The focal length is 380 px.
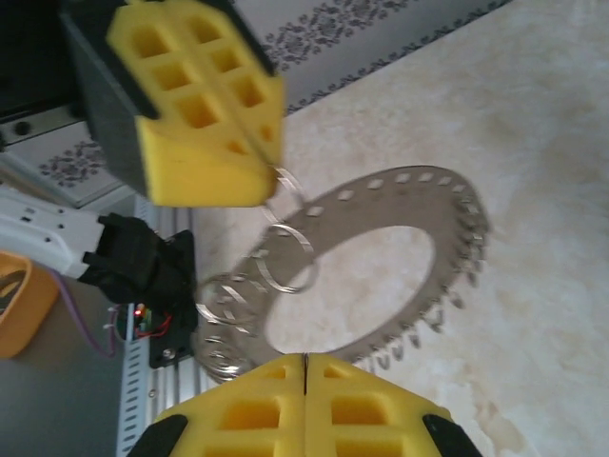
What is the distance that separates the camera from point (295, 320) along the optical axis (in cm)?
43.4

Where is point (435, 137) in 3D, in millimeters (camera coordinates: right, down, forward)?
(171, -124, 488)

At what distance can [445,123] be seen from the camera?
493 mm

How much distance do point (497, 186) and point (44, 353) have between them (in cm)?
68.1

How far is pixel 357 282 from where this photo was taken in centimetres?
42.7

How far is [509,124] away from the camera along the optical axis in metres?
0.45

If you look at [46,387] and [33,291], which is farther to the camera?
[33,291]

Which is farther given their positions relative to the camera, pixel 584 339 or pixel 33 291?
pixel 33 291

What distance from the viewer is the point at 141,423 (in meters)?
0.45

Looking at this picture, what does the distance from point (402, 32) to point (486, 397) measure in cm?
57.6

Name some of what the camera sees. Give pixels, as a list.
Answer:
- small wire ring [287, 184]

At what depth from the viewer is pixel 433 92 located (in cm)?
53.0

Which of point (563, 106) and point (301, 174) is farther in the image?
point (301, 174)

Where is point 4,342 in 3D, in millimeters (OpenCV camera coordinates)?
(-455, 166, 560)

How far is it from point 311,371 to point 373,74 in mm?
605

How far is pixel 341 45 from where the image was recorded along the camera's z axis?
63.0cm

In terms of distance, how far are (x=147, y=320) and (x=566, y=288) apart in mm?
494

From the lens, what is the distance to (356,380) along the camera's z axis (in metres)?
0.08
